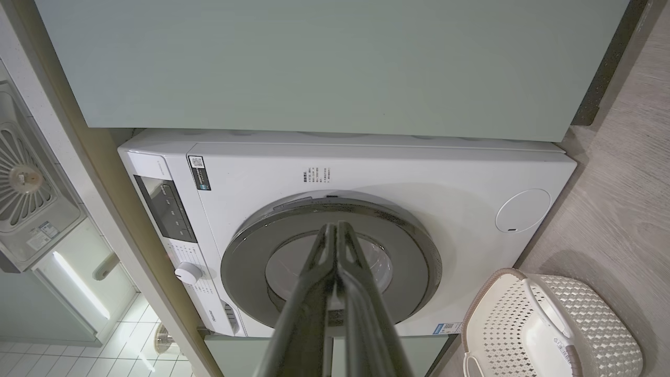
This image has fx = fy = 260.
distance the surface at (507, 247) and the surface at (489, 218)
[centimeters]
11.8 cm
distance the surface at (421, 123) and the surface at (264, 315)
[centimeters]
57.5 cm
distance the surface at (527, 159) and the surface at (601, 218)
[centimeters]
16.6 cm
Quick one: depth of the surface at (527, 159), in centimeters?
44.6 cm
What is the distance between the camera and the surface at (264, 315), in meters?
0.638 m
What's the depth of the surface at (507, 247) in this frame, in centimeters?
56.6 cm
